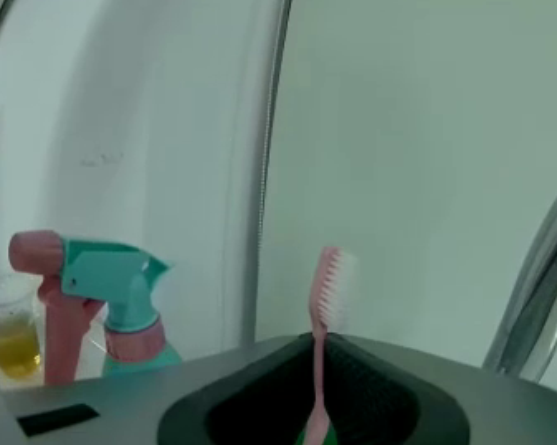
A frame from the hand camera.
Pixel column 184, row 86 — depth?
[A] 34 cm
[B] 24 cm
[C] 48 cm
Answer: [B] 24 cm
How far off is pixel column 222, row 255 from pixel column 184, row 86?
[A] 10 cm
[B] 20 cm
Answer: [B] 20 cm
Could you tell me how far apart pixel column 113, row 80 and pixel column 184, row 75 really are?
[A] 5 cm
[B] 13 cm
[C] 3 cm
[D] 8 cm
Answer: [D] 8 cm
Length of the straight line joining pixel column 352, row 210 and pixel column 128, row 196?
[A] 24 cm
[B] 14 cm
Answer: [A] 24 cm
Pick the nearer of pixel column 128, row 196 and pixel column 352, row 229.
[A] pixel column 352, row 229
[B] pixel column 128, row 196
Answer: [B] pixel column 128, row 196
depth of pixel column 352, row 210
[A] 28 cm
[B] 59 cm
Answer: [A] 28 cm
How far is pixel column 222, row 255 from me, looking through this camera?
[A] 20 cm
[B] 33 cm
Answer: [B] 33 cm
